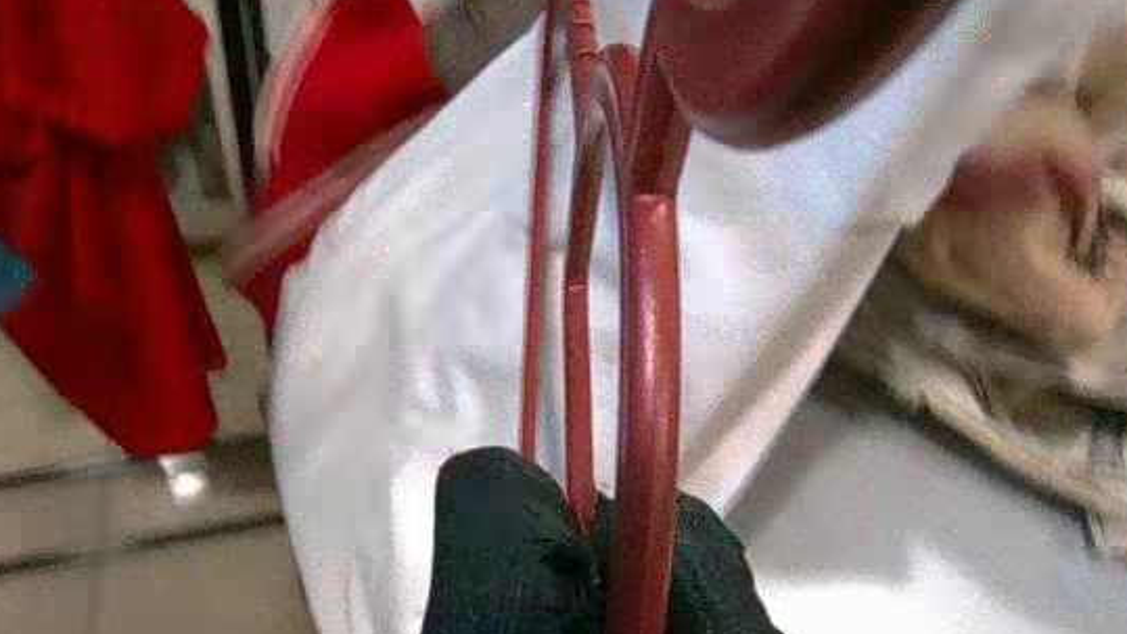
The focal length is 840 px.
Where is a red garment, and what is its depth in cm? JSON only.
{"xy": [352, 84], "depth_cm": 27.8}
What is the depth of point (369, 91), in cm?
28.1
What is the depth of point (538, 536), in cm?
7.2
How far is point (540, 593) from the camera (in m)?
0.066
